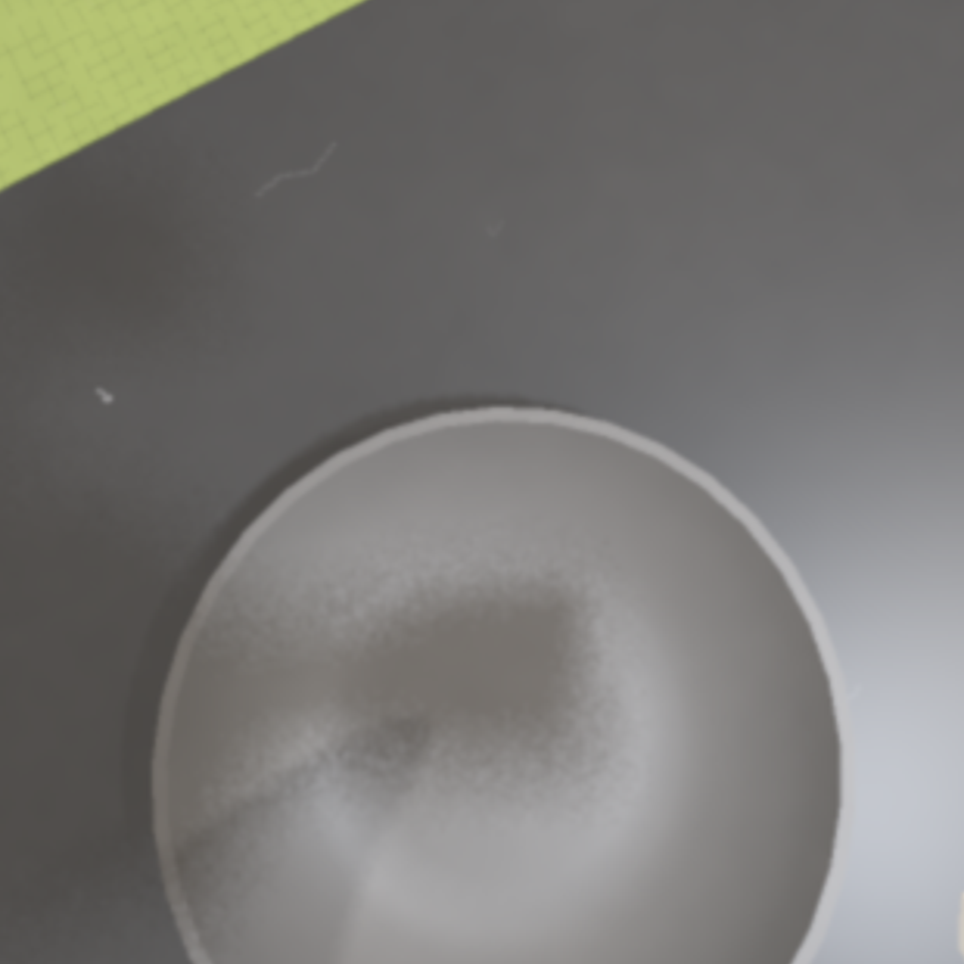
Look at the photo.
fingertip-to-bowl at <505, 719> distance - 13.0 centimeters
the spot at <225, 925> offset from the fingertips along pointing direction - 9.5 centimeters
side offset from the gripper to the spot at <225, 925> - 5.7 centimeters left
